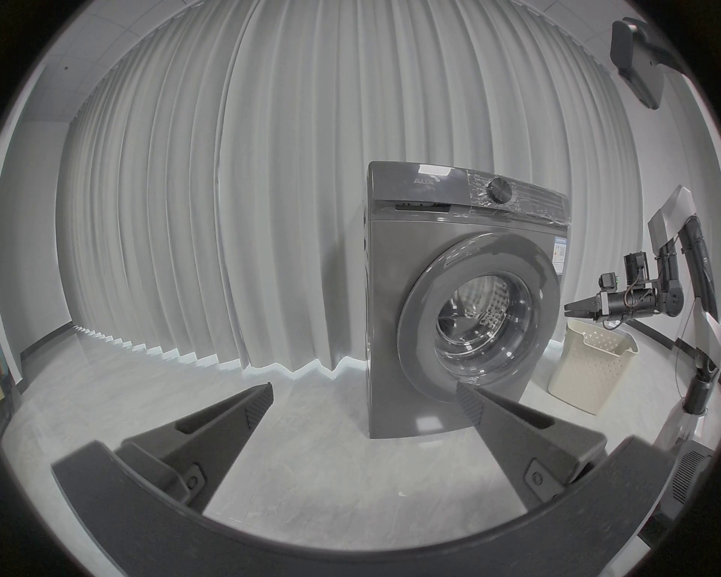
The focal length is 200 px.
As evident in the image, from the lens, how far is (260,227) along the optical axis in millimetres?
759

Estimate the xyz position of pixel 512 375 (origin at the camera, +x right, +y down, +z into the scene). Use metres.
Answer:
(0.516, 0.293, 0.515)

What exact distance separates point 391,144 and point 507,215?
0.613m

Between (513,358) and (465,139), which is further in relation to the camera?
(465,139)

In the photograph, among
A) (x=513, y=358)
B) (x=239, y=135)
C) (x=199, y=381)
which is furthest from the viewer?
(x=199, y=381)

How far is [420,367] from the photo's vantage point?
1.492 feet

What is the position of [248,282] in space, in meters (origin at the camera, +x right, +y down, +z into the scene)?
(-0.521, -0.026, 0.842)

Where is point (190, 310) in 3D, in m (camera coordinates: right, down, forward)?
(-0.937, 0.126, 0.876)

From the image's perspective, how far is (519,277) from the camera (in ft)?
1.404

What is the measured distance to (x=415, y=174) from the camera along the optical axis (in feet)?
1.168

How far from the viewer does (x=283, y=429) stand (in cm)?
62.6

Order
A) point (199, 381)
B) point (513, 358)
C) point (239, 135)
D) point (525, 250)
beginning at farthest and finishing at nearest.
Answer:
point (199, 381) → point (239, 135) → point (513, 358) → point (525, 250)

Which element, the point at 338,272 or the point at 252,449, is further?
the point at 338,272

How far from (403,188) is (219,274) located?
0.918 meters

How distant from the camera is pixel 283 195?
2.377 feet

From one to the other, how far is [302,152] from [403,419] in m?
1.045

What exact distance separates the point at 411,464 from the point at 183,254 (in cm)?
135.5

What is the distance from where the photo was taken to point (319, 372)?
98.1 cm

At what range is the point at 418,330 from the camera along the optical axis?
41.9 centimetres

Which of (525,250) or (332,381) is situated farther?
(332,381)

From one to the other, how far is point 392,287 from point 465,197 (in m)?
0.253

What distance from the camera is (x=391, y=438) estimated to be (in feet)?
1.943

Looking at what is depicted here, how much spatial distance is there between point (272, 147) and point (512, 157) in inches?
43.73
